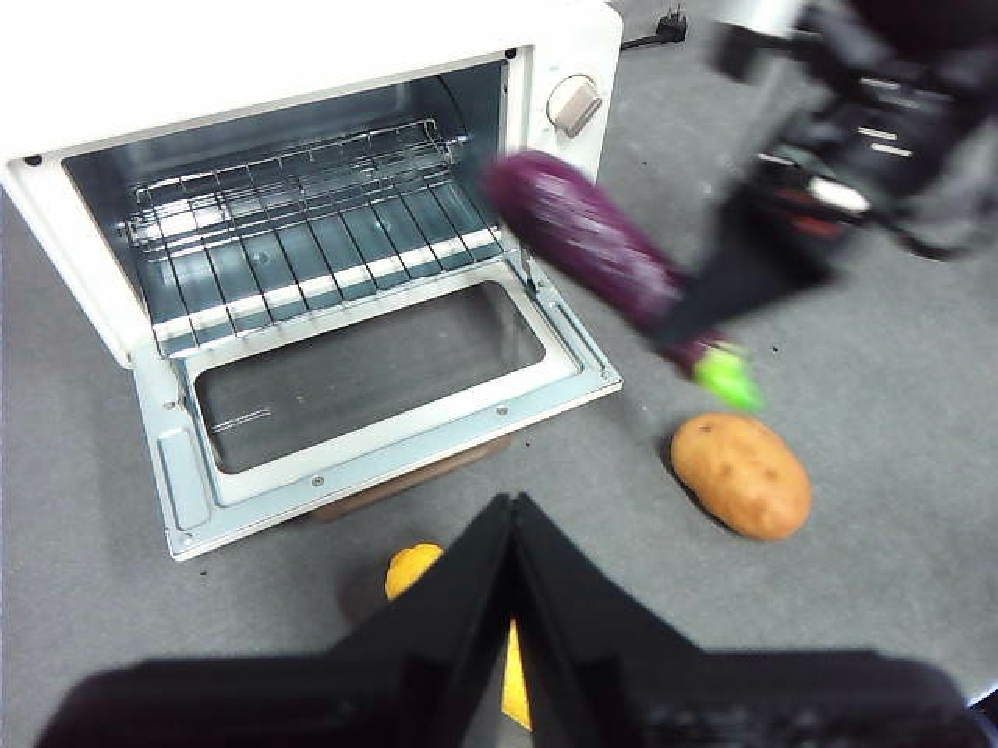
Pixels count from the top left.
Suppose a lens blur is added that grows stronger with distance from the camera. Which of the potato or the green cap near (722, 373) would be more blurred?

the potato

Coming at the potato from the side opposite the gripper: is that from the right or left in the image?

right

